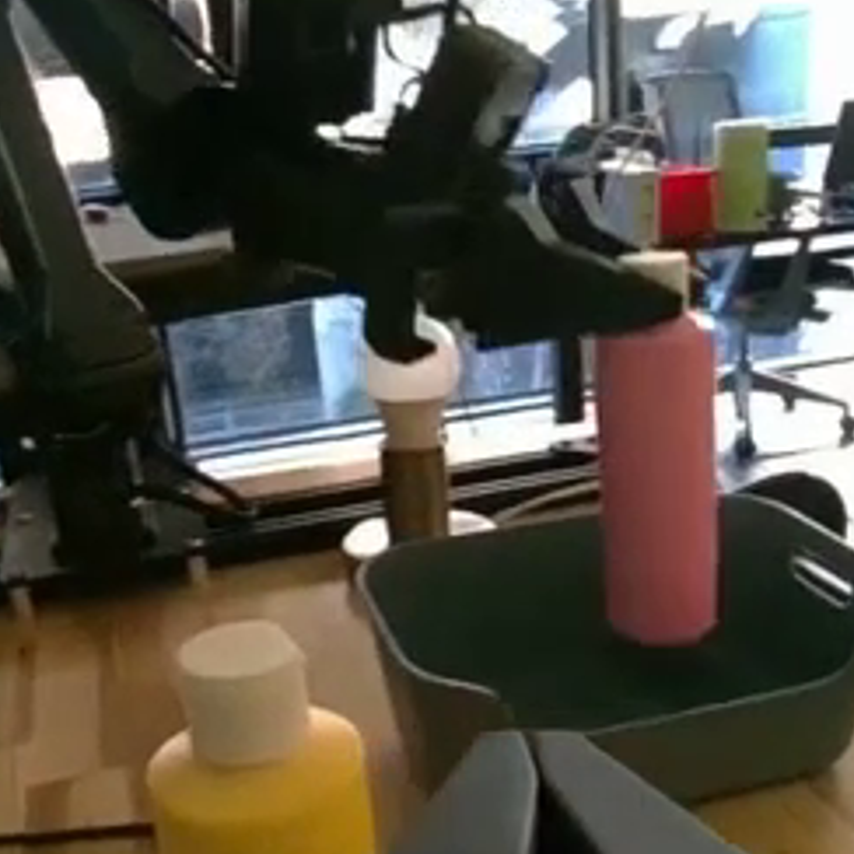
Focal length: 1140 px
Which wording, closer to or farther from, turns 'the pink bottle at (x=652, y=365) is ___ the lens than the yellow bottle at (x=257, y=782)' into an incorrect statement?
closer to
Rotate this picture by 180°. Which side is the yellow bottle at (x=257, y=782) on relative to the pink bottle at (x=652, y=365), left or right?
right
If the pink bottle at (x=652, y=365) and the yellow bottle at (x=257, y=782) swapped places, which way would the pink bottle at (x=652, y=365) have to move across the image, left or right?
left
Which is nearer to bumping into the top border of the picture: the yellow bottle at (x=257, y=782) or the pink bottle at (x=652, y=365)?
the pink bottle
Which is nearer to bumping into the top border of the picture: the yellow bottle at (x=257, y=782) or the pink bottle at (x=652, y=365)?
the pink bottle
